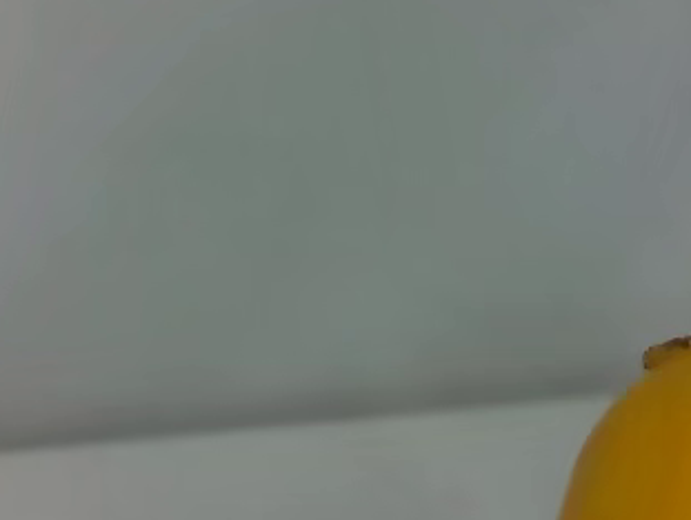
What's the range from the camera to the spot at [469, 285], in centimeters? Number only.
48.6
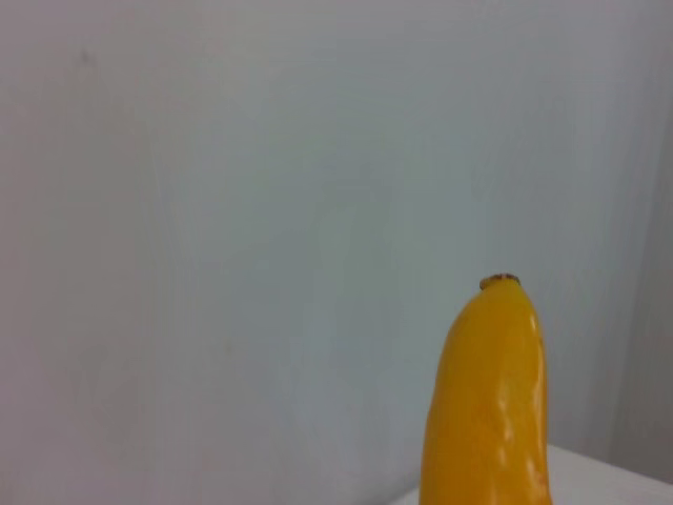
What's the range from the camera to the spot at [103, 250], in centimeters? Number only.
31.4
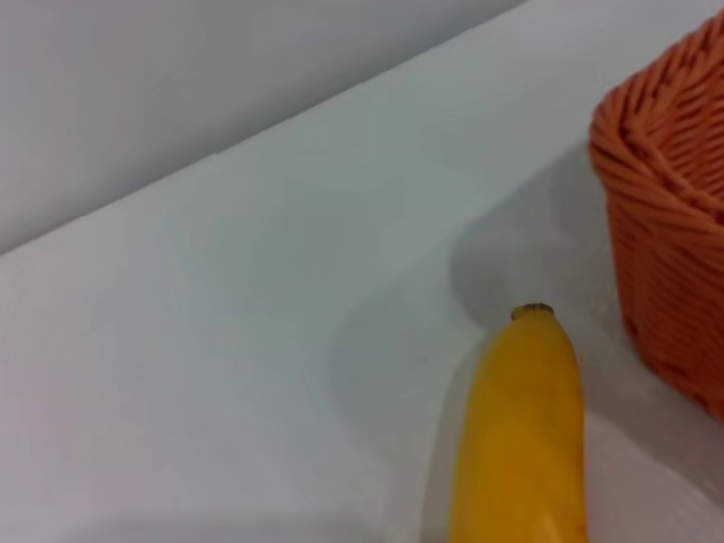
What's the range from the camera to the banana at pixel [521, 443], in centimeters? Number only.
21.5
